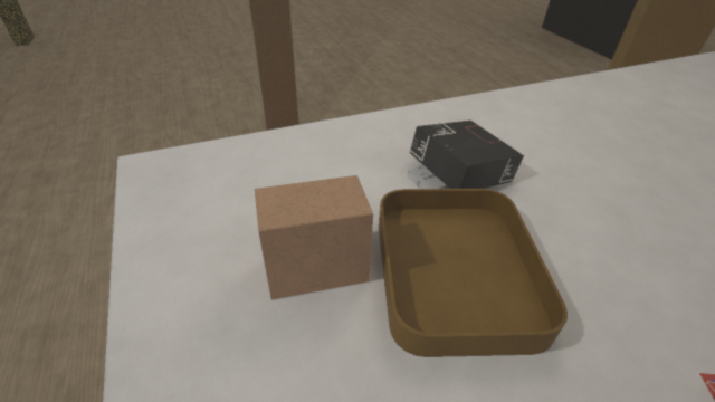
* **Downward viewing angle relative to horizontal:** 41°
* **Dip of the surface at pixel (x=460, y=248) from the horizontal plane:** 0°
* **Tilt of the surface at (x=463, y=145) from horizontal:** 9°
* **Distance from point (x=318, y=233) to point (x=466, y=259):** 0.149 m
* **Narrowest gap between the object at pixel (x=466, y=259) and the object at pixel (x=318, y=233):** 0.013 m
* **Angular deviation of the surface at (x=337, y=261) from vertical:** 0°
